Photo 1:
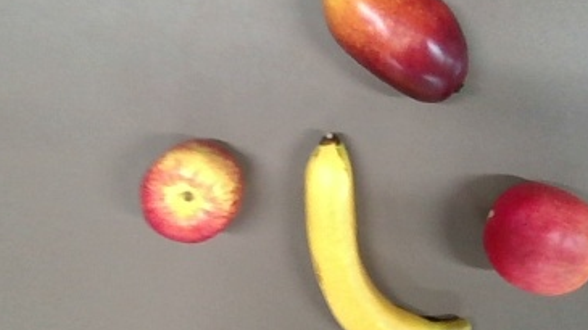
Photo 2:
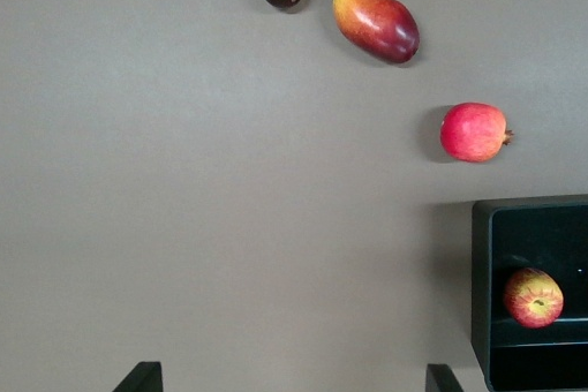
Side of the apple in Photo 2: right.
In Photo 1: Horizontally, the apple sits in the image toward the left.
